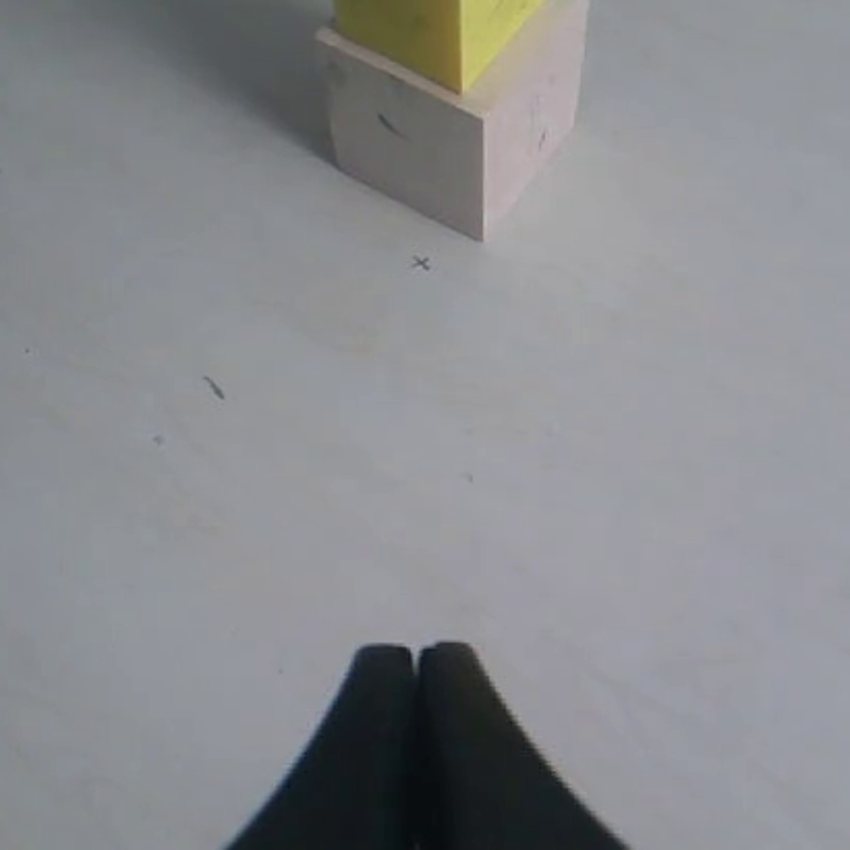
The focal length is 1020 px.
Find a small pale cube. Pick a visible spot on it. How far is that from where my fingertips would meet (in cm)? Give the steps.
Where the fingertips would meet: pixel (418, 724), depth: about 12.0 cm
Small pale cube: pixel (440, 150), depth: about 41.9 cm
Forward = object depth - fingertip depth = 41.9 - 12.0 = 29.9 cm
Right of the fingertips: about 1.3 cm
Down from the fingertips: about -15.1 cm
Total distance = sqrt(forward^2 + right^2 + down^2) = sqrt(29.9^2 + 1.3^2 + (-15.1)^2) = 33.5 cm
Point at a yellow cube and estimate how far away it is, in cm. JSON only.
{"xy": [444, 30], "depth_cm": 36.6}
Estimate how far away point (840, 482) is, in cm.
39.6
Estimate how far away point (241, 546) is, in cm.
40.4
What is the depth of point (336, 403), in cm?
42.8
